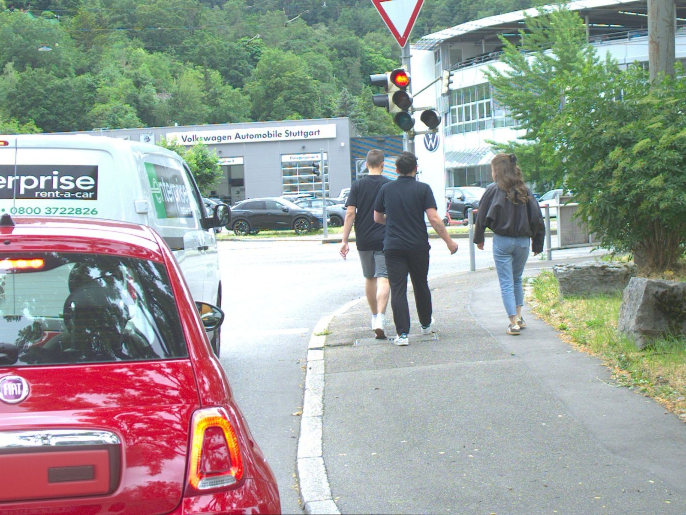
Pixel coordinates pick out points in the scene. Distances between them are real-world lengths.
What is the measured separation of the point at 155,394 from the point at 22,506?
1.62ft

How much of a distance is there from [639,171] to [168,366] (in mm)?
14283

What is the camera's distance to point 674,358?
1080 cm

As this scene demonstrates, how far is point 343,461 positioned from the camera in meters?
8.25

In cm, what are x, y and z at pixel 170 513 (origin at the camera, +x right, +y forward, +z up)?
(-48, 410, -71)

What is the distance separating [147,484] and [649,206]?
581 inches

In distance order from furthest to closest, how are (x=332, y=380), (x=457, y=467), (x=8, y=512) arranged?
(x=332, y=380), (x=457, y=467), (x=8, y=512)

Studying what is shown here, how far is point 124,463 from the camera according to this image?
163 inches

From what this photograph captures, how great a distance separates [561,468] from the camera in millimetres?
7776

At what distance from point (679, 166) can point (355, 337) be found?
5.56 m

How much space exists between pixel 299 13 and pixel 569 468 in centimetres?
2996

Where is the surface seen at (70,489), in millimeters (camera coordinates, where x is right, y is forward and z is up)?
(-767, 4116, -647)

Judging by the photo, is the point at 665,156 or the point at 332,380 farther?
the point at 665,156

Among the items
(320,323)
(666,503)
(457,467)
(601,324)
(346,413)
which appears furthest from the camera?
(320,323)

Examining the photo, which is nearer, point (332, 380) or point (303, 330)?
point (332, 380)

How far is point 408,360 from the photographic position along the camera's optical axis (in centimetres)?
1229

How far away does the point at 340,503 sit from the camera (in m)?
7.27

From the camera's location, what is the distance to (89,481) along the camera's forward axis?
4.10 m

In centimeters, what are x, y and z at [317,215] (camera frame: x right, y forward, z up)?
(-106, 6021, 171)

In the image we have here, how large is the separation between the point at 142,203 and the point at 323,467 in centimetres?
215

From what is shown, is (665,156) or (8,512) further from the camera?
(665,156)

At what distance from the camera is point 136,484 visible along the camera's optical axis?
4115mm

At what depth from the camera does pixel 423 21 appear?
1963 cm
